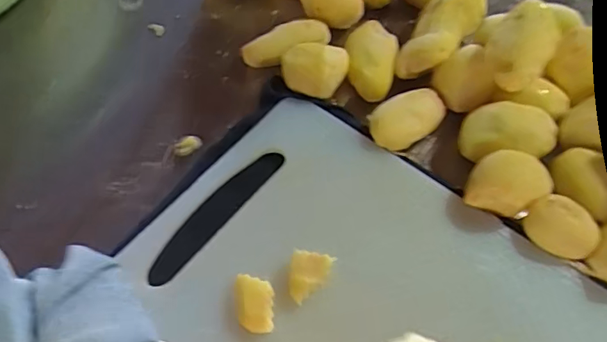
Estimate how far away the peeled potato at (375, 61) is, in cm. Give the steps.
Endpoints: (376, 20), (362, 98)
Physical span ≈ 7.8 cm
Span in the image = √((376 − 362)² + (98 − 20)²) = 79 px
Focal length ≈ 500 px
Depth = focal length × physical span ÷ span in the image = 500 × 7.8 ÷ 79 = 49.4 cm
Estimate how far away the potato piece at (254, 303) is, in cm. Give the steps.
Endpoints: (253, 276), (253, 333)
Physical span ≈ 4.1 cm
Span in the image = 333 − 276 = 57 px
Depth = focal length × physical span ÷ span in the image = 500 × 4.1 ÷ 57 = 36.0 cm
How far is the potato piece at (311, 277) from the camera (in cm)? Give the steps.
Endpoints: (300, 249), (300, 304)
Physical span ≈ 4.0 cm
Span in the image = 304 − 249 = 55 px
Depth = focal length × physical span ÷ span in the image = 500 × 4.0 ÷ 55 = 36.4 cm
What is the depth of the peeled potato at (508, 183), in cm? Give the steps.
Endpoints: (465, 184), (553, 184)
Physical span ≈ 7.1 cm
Span in the image = 553 − 465 = 88 px
Depth = focal length × physical span ÷ span in the image = 500 × 7.1 ÷ 88 = 40.3 cm
